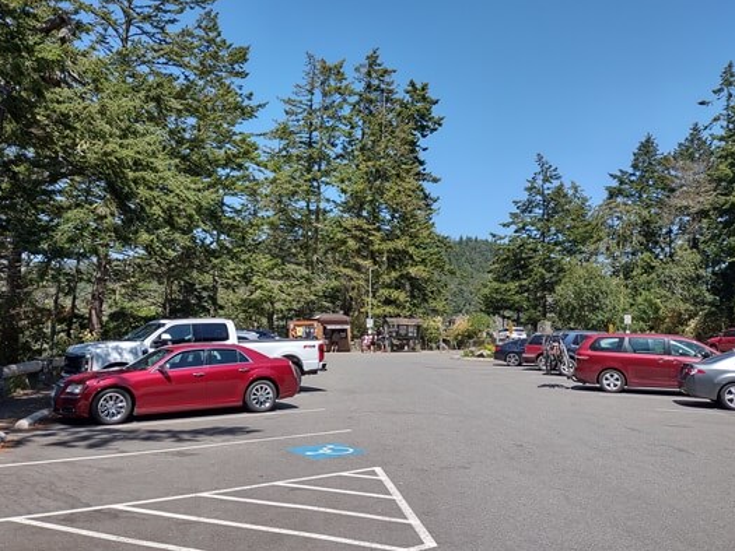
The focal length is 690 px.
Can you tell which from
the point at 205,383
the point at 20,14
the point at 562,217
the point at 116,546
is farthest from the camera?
the point at 562,217

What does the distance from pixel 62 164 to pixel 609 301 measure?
3973 cm

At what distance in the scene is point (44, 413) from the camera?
1375 cm

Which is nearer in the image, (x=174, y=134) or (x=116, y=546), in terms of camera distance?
(x=116, y=546)

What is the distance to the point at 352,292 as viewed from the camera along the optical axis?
6516 cm

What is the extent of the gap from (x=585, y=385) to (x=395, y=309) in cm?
4139

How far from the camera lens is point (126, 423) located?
43.7 ft

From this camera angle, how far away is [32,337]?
997 inches

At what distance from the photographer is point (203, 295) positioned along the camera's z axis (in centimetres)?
3675

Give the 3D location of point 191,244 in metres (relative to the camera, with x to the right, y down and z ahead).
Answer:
(-7.38, -1.32, 28.51)

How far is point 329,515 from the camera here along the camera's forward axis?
685 centimetres

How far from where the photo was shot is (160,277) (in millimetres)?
33470

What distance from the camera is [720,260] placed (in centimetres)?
5195

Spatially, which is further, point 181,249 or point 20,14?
point 181,249

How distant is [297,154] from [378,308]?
51.6 feet

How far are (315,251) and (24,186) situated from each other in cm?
4541

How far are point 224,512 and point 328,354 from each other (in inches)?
1652

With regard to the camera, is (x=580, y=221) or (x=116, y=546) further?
(x=580, y=221)

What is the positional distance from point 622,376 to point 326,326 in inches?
1358

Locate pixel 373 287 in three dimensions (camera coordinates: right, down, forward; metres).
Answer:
(0.50, 1.11, 64.64)

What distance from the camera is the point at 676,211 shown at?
61585mm

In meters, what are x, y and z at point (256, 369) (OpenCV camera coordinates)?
(-2.38, 2.03, 14.73)

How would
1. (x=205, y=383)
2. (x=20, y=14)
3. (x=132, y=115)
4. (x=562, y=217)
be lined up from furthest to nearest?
(x=562, y=217) → (x=132, y=115) → (x=205, y=383) → (x=20, y=14)
